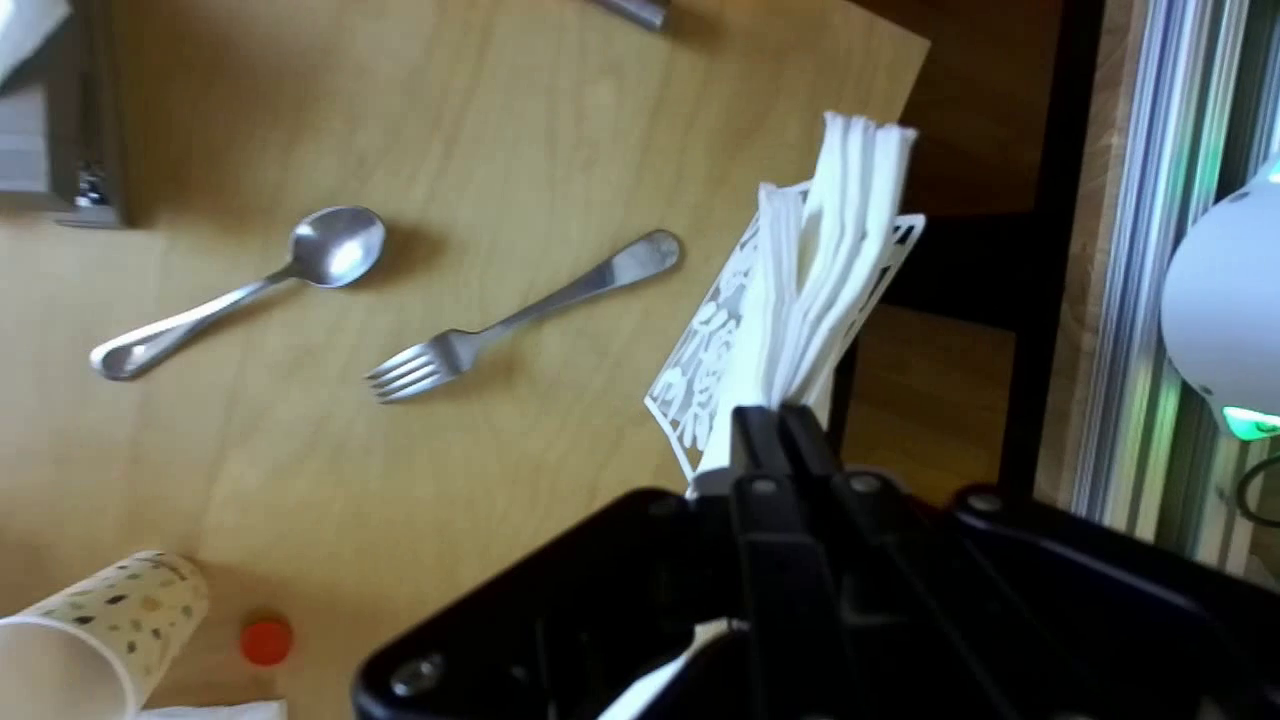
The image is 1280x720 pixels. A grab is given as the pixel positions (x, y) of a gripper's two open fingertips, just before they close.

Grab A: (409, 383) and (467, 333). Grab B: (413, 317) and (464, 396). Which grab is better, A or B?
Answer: B

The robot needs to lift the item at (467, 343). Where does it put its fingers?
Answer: [[418, 323], [455, 393]]

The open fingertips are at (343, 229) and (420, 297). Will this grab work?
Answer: No

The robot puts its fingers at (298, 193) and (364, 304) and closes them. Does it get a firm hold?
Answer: Yes

